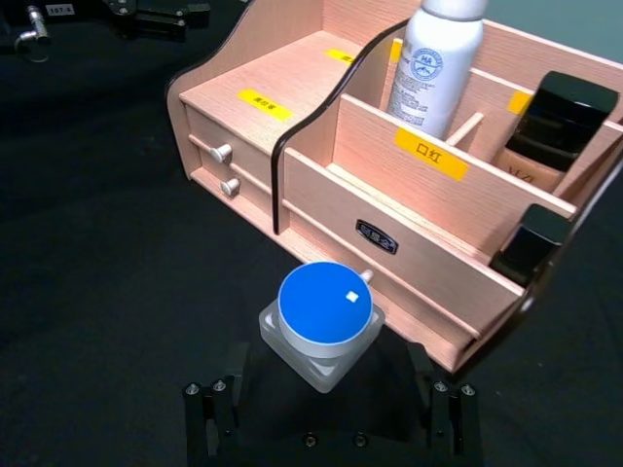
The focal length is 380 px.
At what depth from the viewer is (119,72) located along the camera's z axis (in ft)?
1.513

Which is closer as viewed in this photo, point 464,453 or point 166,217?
point 464,453

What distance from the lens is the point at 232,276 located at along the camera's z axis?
0.287 metres

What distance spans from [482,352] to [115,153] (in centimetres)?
35.5

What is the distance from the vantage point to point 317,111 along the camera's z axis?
25.9cm

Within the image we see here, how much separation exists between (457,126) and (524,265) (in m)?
0.135

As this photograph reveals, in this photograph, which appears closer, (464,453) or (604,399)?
(464,453)

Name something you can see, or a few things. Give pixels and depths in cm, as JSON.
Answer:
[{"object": "yellow label", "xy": [430, 154], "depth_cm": 23.9}]

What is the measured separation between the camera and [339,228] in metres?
0.256

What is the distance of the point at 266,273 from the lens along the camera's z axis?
0.290 m

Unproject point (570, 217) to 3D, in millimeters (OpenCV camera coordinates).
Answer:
(138, -9, 200)

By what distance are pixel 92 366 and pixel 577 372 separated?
0.317m

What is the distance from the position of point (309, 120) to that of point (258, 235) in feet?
0.343

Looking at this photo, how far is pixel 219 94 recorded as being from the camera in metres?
0.294

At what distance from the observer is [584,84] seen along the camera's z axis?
203 mm

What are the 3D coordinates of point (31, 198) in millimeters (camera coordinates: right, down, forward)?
(-238, -30, 326)

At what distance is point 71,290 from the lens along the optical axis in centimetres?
27.3

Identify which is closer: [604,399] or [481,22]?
[481,22]
